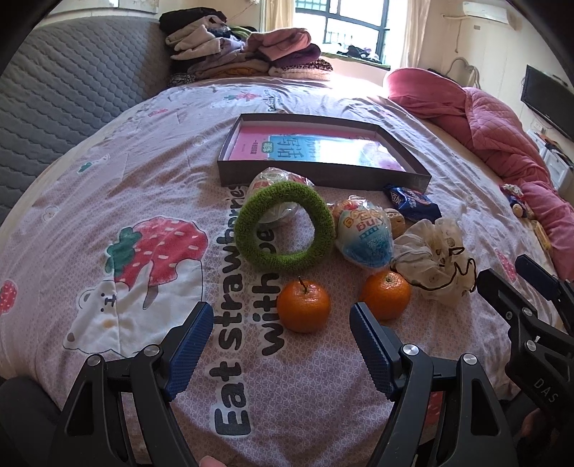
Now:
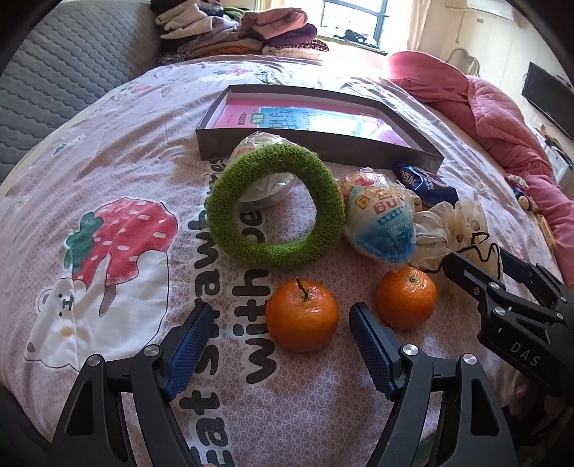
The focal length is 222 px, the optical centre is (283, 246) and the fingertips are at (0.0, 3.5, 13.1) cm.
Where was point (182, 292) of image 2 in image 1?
[213, 290]
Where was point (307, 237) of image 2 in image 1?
[308, 249]
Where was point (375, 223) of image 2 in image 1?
[358, 238]
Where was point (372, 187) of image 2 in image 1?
[356, 211]
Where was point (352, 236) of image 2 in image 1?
[342, 248]
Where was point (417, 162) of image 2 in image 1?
[407, 182]
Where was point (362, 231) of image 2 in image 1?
[348, 244]
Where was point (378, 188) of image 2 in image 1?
[360, 211]
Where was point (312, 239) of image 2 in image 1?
[311, 250]
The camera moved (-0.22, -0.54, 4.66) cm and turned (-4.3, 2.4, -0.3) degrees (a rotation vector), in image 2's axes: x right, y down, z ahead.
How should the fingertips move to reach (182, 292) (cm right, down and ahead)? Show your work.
Match in image 1: (213, 290)
Lens distortion: too large to triangulate
Depth by eye ≈ 12.0 cm
Right of the camera ≈ -6.0 cm
Down from the camera ≈ 2.8 cm
From the fingertips = (right, down, depth) - fingertips = (-6.0, 2.8, 12.0) - (0.0, 3.5, 13.1) = (-6.0, -0.7, -1.1) cm
Would closing now pinch that exact spot? no
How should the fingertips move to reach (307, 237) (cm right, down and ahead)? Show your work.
Match in image 1: (308, 249)
Lens distortion: small
Corrected for the turn = (308, 249) rotated by (4.3, -2.4, 0.3) degrees = (299, 232)
Shift in x = 299 - 307 = -8 px, too small to triangulate
Depth by eye ≈ 13.2 cm
Right of the camera = (x - centre x) × depth / focal length = (307 - 283) × 13.2 / 222 = 1.4 cm
Down from the camera = (y - centre y) × depth / focal length = (237 - 246) × 13.2 / 222 = -0.5 cm
From the fingertips = (right, down, depth) - fingertips = (1.4, -0.5, 13.2) - (0.0, 3.5, 13.1) = (1.4, -4.0, 0.1) cm
Would closing now pinch that exact spot? no
